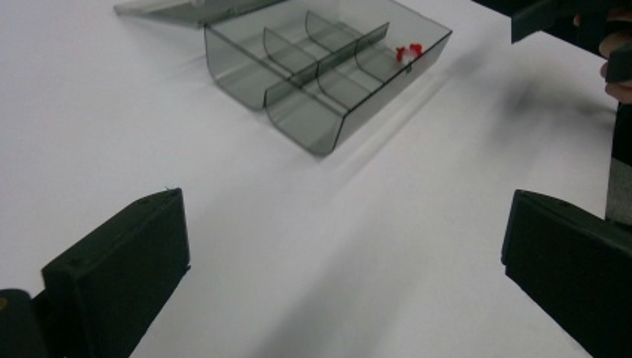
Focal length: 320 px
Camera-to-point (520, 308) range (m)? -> Approximately 0.188 m.
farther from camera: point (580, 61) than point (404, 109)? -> yes
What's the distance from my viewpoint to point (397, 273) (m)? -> Looks like 0.187 m.
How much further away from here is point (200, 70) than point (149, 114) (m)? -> Around 0.038 m deeper.
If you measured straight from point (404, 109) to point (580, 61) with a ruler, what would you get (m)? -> ~0.308 m
